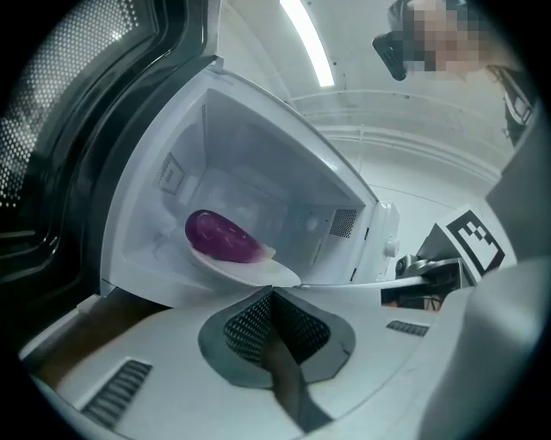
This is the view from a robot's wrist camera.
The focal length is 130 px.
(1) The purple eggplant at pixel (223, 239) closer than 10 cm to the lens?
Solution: No.
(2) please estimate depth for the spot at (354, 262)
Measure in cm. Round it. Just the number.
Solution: 20
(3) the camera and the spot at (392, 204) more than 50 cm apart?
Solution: No.
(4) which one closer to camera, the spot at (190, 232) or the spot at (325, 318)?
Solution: spot at (325, 318)
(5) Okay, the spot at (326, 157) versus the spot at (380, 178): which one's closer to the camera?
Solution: spot at (326, 157)
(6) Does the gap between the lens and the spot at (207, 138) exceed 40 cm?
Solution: No.
